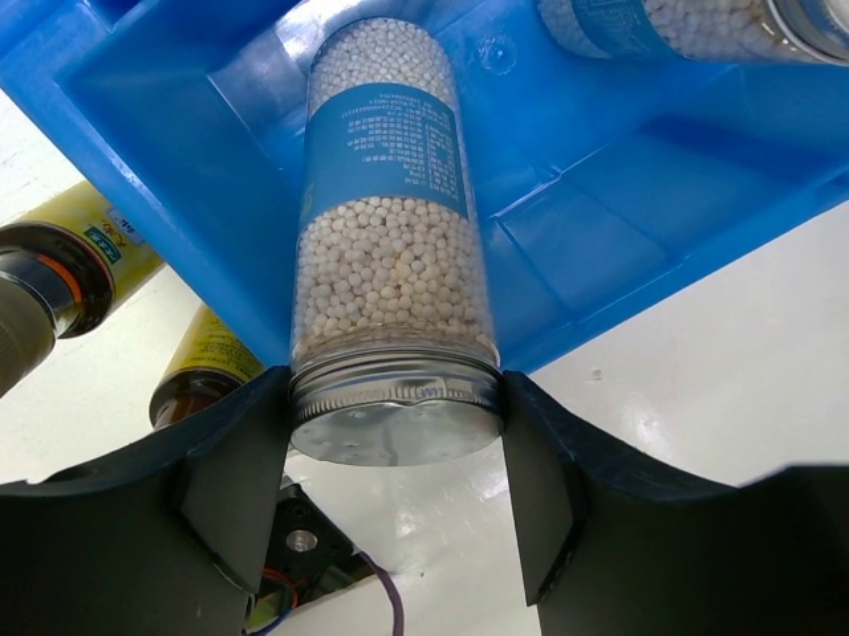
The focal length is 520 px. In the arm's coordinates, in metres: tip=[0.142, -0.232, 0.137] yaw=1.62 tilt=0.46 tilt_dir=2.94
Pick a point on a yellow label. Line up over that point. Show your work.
Yellow label: pixel (81, 211)
Spot straight below the gripper: (395, 381)
Offset right in the picture ~ -0.094 m
Offset up in the picture ~ 0.043 m
Picture right, in the arm's axes = (cos(yaw), sin(yaw)) = (cos(1.62), sin(1.62)) = (-0.049, 0.999)
Picture up, in the arm's axes = (-sin(yaw), cos(yaw)) = (-0.999, -0.049)
Move = offset right * picture right + offset up * picture up = -0.094 * (-0.049, 0.999) + 0.043 * (-0.999, -0.049) = (-0.038, -0.096) m
Goal = tip + move = (0.142, -0.232) + (-0.038, -0.096) = (0.104, -0.328) m
Distance to move = sqrt((-0.038)**2 + (-0.096)**2) = 0.103 m
Lined up to begin with (within 0.02 m)? 0.103 >= 0.02, so no
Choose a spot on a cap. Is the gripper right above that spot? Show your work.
Cap: pixel (28, 338)
Spot straight below the gripper: (395, 381)
Offset right in the picture ~ -0.088 m
Offset up in the picture ~ 0.023 m
Picture right, in the arm's axes = (cos(yaw), sin(yaw)) = (cos(1.62), sin(1.62)) = (-0.049, 0.999)
Picture up, in the arm's axes = (-sin(yaw), cos(yaw)) = (-0.999, -0.049)
Move = offset right * picture right + offset up * picture up = -0.088 * (-0.049, 0.999) + 0.023 * (-0.999, -0.049) = (-0.019, -0.089) m
Goal = tip + move = (0.142, -0.232) + (-0.019, -0.089) = (0.123, -0.321) m
Distance to move = sqrt((-0.019)**2 + (-0.089)**2) = 0.091 m
Lined up (within 0.02 m)? 0.091 >= 0.02, so no
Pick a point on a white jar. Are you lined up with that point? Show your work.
White jar: pixel (390, 304)
Spot straight below the gripper: (395, 381)
Offset right in the picture ~ -0.002 m
Offset up in the picture ~ 0.028 m
Picture right, in the arm's axes = (cos(yaw), sin(yaw)) = (cos(1.62), sin(1.62)) = (-0.049, 0.999)
Picture up, in the arm's axes = (-sin(yaw), cos(yaw)) = (-0.999, -0.049)
Move = offset right * picture right + offset up * picture up = -0.002 * (-0.049, 0.999) + 0.028 * (-0.999, -0.049) = (-0.028, -0.003) m
Goal = tip + move = (0.142, -0.232) + (-0.028, -0.003) = (0.114, -0.235) m
Distance to move = sqrt((-0.028)**2 + (-0.003)**2) = 0.028 m
Lined up (within 0.02 m)? 0.028 >= 0.02, so no
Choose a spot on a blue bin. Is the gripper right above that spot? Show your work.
Blue bin: pixel (626, 178)
Spot straight below the gripper: (395, 381)
Offset right in the picture ~ 0.103 m
Offset up in the picture ~ 0.042 m
Picture right, in the arm's axes = (cos(yaw), sin(yaw)) = (cos(1.62), sin(1.62)) = (-0.049, 0.999)
Picture up, in the arm's axes = (-sin(yaw), cos(yaw)) = (-0.999, -0.049)
Move = offset right * picture right + offset up * picture up = 0.103 * (-0.049, 0.999) + 0.042 * (-0.999, -0.049) = (-0.047, 0.101) m
Goal = tip + move = (0.142, -0.232) + (-0.047, 0.101) = (0.095, -0.131) m
Distance to move = sqrt((-0.047)**2 + 0.101**2) = 0.111 m
Lined up (within 0.02 m)? 0.111 >= 0.02, so no
